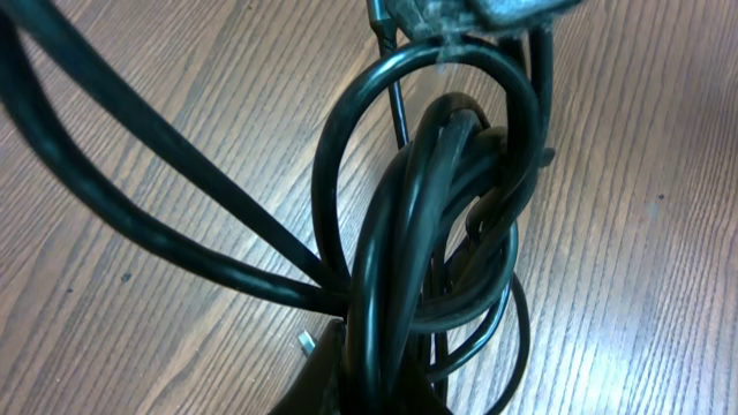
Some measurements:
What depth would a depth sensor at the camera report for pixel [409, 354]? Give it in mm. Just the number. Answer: 73
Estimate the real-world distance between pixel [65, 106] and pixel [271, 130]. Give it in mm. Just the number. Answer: 158
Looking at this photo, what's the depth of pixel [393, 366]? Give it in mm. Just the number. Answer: 70
